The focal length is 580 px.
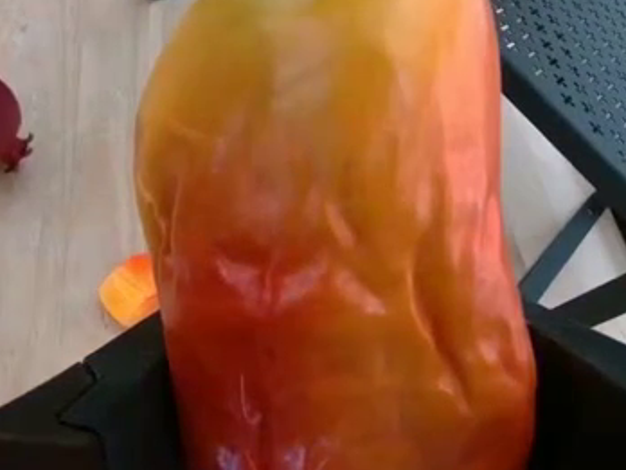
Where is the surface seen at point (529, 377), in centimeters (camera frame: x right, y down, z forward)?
(2.8, 1.8, 7.6)

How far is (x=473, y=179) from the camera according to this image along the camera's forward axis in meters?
0.07

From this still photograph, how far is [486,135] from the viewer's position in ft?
0.24

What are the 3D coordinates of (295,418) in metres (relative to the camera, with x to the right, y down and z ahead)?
(-0.002, 0.022, 0.071)

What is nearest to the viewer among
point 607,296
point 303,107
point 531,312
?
point 303,107

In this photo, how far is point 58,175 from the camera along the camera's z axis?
0.28 metres

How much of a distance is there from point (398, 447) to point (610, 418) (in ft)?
0.08

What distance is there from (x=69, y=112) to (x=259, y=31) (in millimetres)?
261

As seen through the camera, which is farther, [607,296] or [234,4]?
[607,296]

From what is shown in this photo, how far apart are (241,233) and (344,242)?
1.2 cm

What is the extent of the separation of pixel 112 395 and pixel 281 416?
0.067ft

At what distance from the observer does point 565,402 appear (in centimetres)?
7.9

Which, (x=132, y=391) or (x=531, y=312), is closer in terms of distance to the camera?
(x=132, y=391)

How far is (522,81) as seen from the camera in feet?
0.78

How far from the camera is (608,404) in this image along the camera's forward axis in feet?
0.23

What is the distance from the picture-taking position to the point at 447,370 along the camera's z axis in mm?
70

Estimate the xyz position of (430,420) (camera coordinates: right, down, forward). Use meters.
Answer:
(0.014, 0.022, 0.070)

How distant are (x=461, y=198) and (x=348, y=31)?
0.02 m

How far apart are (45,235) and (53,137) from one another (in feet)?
0.18

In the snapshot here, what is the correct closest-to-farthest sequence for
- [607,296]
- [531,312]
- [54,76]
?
1. [531,312]
2. [607,296]
3. [54,76]

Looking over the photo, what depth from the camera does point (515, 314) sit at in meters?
0.07

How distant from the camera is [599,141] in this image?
0.766 feet

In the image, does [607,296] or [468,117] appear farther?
[607,296]
